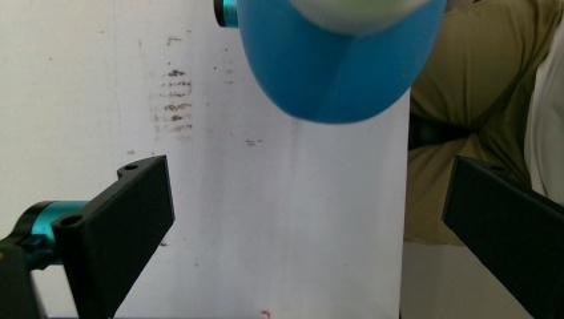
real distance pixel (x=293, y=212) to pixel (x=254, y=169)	6.0 centimeters.
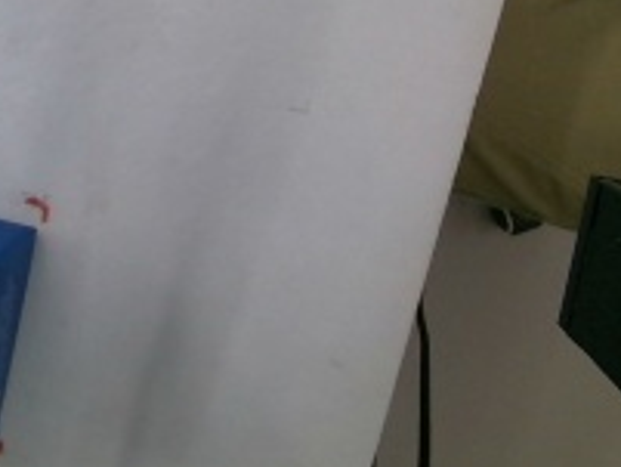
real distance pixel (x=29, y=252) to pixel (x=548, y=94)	28.4 centimeters.
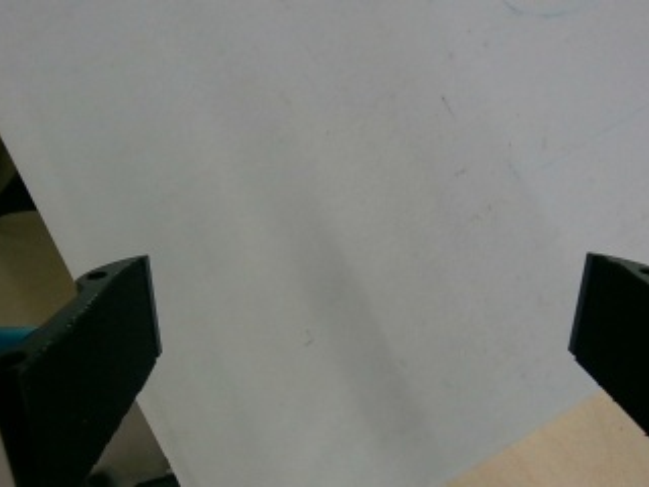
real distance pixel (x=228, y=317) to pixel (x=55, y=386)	18.2 centimeters.
